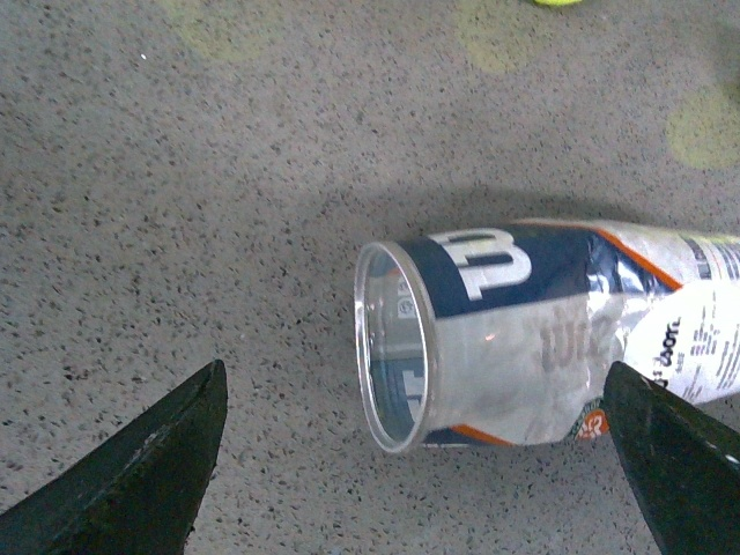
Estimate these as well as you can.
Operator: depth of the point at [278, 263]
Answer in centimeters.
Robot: I'd say 19.8 centimeters.
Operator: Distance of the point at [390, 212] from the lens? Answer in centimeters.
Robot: About 22.1 centimeters.
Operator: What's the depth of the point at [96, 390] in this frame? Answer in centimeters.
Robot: 16.5 centimeters, roughly.
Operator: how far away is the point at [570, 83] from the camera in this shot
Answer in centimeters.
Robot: Somewhere near 28.4 centimeters.
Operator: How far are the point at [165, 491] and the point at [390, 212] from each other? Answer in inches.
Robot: Somewhere around 6.6 inches.
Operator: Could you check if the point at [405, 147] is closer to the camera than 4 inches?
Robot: nope
